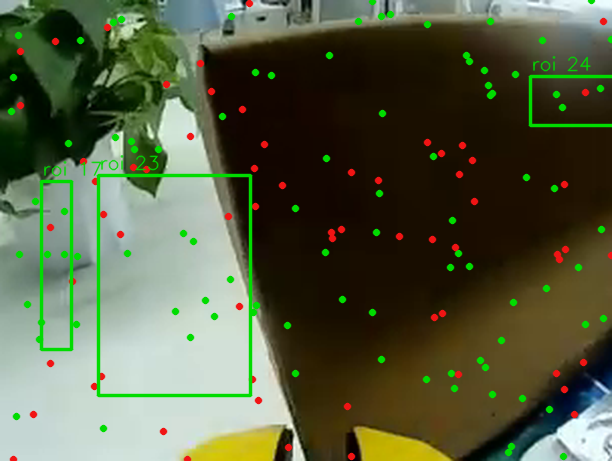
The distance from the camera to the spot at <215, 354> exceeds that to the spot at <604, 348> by 4 inches.
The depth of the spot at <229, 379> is 12 inches.
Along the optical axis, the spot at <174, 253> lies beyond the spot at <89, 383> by 5 inches.
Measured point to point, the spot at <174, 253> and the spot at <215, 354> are 6 inches apart.
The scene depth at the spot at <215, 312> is 14 inches.
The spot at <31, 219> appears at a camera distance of 14 inches.
